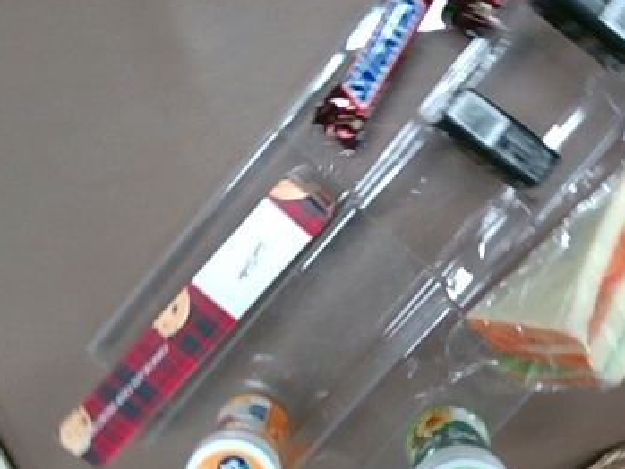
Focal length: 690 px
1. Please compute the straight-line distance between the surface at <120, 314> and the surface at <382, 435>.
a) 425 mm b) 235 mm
b
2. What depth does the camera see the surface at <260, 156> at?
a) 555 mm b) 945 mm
a
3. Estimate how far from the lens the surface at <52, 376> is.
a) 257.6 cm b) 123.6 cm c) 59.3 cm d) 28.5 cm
c
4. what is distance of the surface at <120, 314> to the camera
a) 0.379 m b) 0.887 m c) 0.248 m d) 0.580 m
d
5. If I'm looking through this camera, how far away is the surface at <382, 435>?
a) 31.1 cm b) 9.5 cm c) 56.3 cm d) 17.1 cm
c
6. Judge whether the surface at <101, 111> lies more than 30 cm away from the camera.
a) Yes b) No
a
